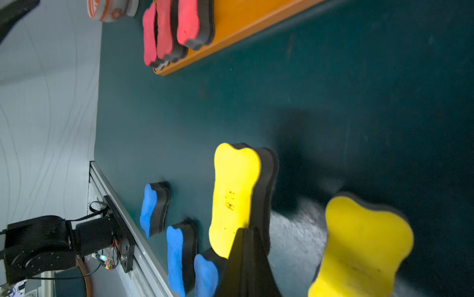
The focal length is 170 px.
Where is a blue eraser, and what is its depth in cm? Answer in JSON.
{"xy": [157, 196], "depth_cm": 22.7}
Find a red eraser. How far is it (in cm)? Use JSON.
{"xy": [188, 17], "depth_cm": 16.3}
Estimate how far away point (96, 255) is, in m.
0.38
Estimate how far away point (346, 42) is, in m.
0.11
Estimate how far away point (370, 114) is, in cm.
10.1
